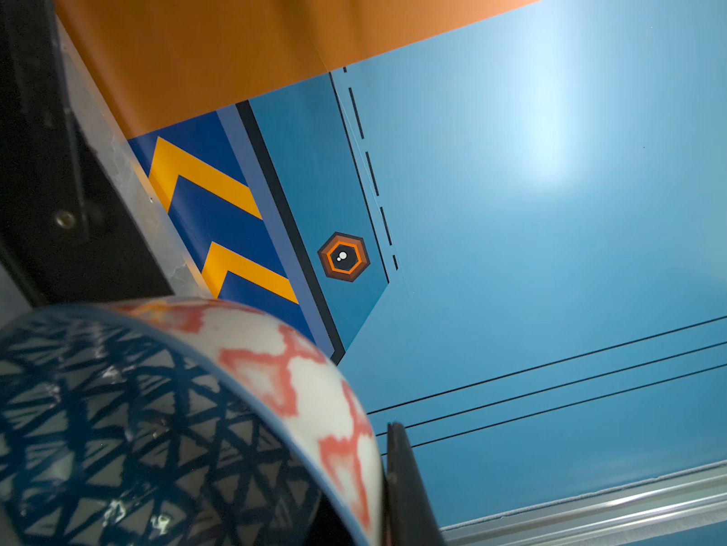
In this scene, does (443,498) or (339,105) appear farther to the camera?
(443,498)

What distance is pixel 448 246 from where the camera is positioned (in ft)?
0.918

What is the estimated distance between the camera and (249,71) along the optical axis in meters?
0.222

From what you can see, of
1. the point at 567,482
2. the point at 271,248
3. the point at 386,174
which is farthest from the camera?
the point at 567,482

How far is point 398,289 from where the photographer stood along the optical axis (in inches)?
11.75

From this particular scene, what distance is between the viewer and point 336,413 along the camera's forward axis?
0.069 meters

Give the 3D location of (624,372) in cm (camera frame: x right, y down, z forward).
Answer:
(30.9, 11.0, 34.6)

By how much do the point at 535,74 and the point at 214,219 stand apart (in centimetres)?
28.0

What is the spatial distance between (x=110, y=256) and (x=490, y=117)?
251 mm

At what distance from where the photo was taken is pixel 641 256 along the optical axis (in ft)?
0.932

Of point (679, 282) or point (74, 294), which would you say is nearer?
point (74, 294)

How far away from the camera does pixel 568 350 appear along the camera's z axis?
0.331 meters

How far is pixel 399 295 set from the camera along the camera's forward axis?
30.1cm

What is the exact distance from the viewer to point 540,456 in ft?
1.327

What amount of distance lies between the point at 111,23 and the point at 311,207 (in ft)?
0.557

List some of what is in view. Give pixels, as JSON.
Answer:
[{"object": "blue-white triangle-patterned bowl", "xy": [144, 426]}]

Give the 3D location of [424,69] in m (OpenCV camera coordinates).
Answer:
(0.046, -0.142, 0.221)

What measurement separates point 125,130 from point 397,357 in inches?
11.82
